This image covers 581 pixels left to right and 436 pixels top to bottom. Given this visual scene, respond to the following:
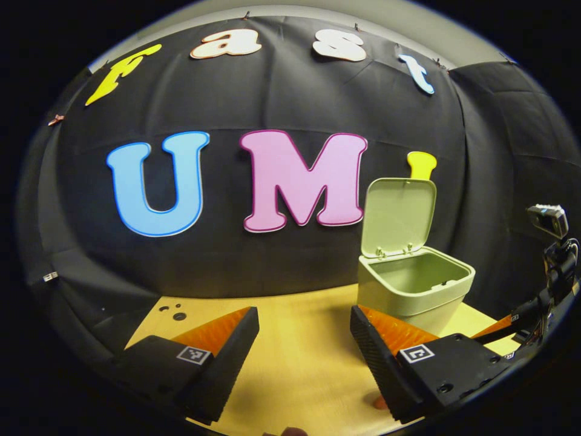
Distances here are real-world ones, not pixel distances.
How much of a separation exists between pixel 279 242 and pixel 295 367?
0.382m

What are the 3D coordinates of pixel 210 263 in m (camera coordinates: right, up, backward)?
(-0.232, -0.146, -0.513)

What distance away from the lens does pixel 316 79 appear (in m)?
0.415

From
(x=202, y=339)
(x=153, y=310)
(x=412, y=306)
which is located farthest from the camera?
(x=153, y=310)

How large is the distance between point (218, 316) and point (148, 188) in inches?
18.77

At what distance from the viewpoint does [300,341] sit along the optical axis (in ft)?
1.349

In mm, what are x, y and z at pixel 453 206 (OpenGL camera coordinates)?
(757, 67, -662)

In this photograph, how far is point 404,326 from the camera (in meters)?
0.092

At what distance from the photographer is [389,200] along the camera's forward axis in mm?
363

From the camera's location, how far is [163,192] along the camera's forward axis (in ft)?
1.341

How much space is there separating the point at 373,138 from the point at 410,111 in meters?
0.260

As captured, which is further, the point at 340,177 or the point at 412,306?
the point at 340,177

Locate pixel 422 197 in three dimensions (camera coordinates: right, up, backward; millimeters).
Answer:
(298, 57, -364)

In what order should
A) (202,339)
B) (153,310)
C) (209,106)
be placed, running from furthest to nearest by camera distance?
(153,310)
(209,106)
(202,339)

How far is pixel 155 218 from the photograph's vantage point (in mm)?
418

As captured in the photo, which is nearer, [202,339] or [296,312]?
[202,339]

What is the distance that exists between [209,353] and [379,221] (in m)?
0.392

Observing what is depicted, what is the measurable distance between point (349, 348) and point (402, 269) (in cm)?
26.8

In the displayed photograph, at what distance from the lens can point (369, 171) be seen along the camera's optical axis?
1.687 ft

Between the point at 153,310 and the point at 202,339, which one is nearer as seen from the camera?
the point at 202,339

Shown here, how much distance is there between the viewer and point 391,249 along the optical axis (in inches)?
15.62

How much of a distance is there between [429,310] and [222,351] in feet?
0.968

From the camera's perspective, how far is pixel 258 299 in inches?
24.36
